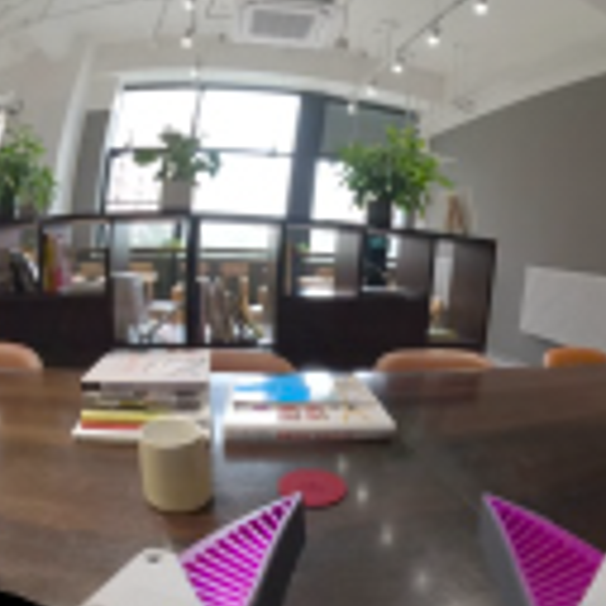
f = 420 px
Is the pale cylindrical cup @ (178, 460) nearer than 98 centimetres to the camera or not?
yes
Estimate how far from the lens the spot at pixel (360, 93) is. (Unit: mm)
5802 millimetres, roughly.
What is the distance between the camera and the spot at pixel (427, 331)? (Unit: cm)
The spot at pixel (427, 331) sits about 198.3 centimetres away.
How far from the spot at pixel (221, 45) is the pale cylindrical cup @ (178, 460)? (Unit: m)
Estimated: 6.346 metres.
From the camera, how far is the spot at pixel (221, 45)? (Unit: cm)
522.6 centimetres from the camera.
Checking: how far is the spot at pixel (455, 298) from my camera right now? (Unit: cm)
Looks like 230.6 centimetres.
